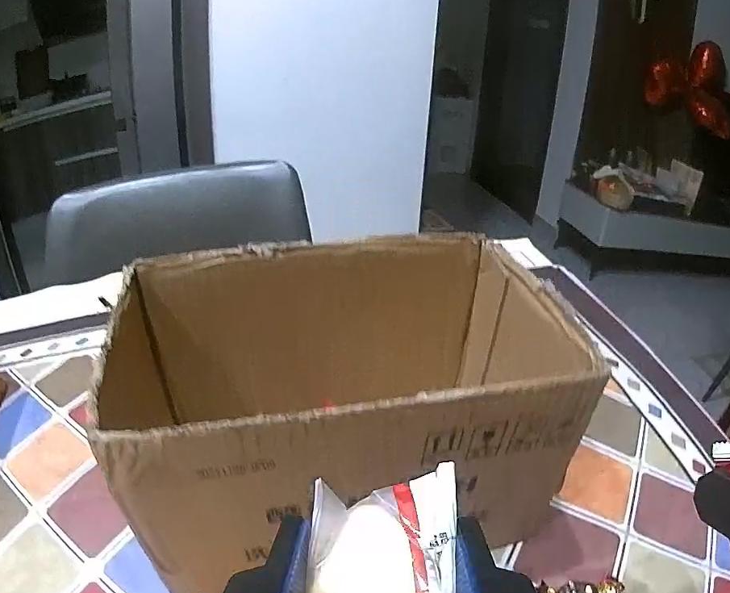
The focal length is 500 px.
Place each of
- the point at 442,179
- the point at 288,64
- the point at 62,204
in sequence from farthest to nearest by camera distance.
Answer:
1. the point at 442,179
2. the point at 288,64
3. the point at 62,204

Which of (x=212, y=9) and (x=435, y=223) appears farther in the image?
(x=435, y=223)

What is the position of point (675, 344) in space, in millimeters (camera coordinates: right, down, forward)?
(1330, 142, 1832)

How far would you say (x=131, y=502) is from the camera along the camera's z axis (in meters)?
0.178

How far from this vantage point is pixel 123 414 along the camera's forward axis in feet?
0.696

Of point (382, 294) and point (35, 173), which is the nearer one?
point (382, 294)

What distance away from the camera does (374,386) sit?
1.204ft

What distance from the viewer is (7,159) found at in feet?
8.574

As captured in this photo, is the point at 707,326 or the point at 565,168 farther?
the point at 565,168

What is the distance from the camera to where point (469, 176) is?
3596 mm

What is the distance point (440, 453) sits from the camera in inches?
8.04

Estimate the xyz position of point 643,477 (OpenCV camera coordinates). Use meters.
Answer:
(0.224, 0.134, 0.331)

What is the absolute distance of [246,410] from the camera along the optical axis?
0.351 meters

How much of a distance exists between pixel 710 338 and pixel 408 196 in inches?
62.38

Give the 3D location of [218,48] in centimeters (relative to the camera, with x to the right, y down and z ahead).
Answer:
(-36.6, -65.0, 112.1)

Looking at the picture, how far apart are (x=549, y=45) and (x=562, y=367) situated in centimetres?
281.7

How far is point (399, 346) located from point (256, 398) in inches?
4.31

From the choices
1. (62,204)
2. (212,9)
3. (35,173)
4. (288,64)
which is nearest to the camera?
(62,204)

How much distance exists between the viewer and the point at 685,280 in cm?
242.2

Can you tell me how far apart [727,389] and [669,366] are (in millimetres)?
283

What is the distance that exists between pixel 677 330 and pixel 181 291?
2231 mm

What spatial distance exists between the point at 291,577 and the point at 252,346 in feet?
0.823

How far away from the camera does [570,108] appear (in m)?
2.324
